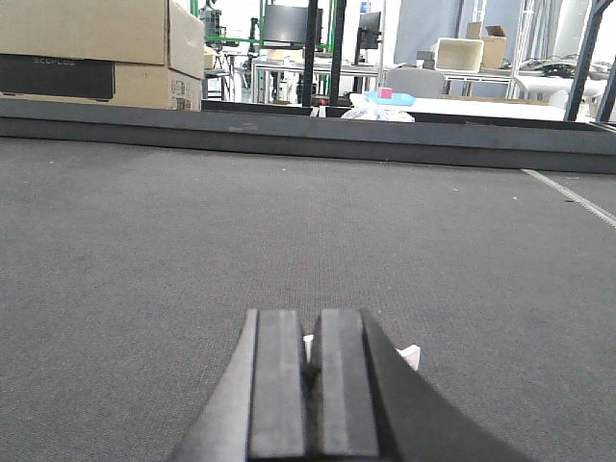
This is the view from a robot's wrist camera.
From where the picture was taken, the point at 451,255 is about 21.9 inches away.
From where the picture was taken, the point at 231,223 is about 24.2 inches away.
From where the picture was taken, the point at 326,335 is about 4.0 inches away.
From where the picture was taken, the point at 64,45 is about 36.9 inches away.
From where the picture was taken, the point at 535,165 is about 37.6 inches away.
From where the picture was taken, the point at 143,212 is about 25.1 inches away.
